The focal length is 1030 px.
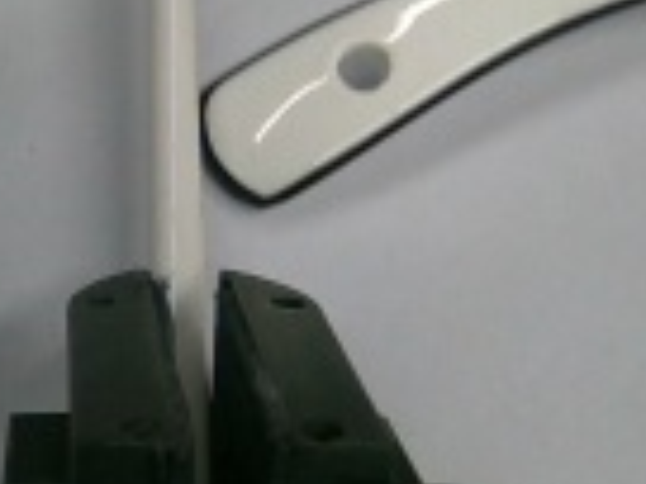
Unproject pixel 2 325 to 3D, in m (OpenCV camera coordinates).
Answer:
(-0.038, 0.010, 0.119)

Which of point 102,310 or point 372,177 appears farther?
point 372,177

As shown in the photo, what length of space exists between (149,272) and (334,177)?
3.1 cm

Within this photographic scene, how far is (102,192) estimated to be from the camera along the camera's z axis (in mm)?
128

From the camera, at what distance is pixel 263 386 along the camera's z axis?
84 millimetres

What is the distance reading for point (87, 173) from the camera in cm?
12.8

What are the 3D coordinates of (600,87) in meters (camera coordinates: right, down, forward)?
(0.037, -0.021, 0.156)

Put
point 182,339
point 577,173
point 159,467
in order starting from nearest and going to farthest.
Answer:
point 159,467 → point 182,339 → point 577,173

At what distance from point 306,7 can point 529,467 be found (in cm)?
6.7

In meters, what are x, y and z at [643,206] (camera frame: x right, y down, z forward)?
(0.042, -0.005, 0.152)

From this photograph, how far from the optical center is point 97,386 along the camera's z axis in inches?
3.24

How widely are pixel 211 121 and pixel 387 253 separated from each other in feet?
0.093

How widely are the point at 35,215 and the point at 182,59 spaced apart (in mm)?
29

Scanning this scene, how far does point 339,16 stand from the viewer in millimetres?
147

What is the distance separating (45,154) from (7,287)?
0.018m

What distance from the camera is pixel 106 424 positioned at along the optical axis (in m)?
0.078

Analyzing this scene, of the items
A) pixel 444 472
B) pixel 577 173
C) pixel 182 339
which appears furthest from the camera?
pixel 577 173

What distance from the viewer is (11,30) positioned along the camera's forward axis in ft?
0.432

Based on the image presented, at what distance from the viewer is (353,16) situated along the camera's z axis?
148 millimetres

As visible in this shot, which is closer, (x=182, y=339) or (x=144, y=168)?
(x=182, y=339)

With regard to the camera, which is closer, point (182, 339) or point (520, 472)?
point (182, 339)

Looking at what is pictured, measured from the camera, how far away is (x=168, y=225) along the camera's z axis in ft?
0.421
